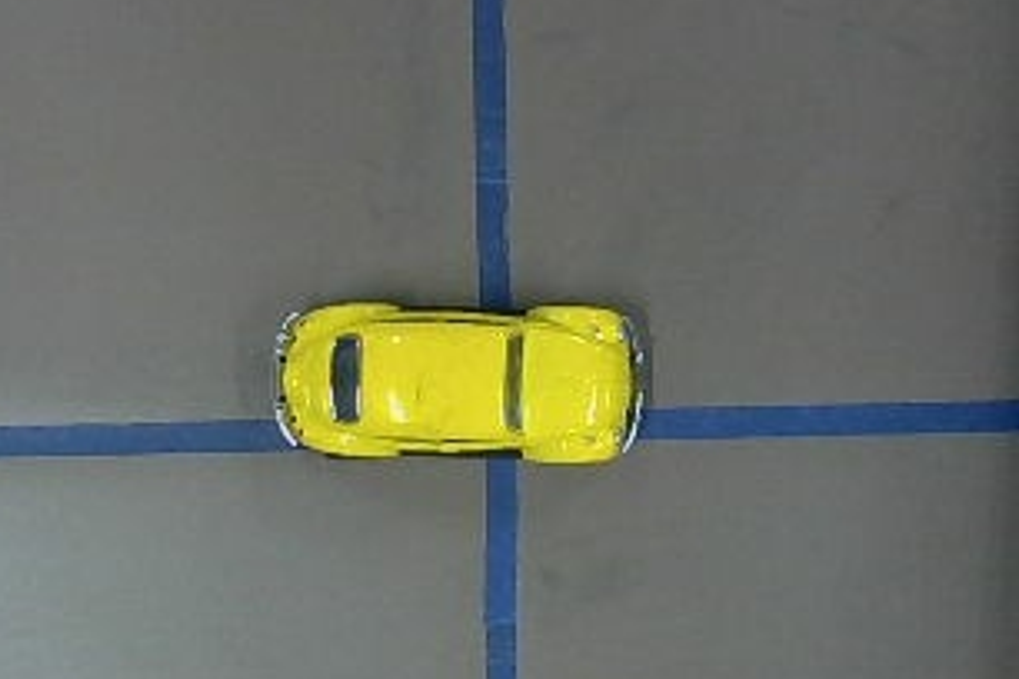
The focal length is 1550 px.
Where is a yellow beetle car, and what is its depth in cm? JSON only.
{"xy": [374, 377], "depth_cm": 45.5}
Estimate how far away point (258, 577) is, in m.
0.497
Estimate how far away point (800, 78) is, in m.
0.481
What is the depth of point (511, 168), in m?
0.484
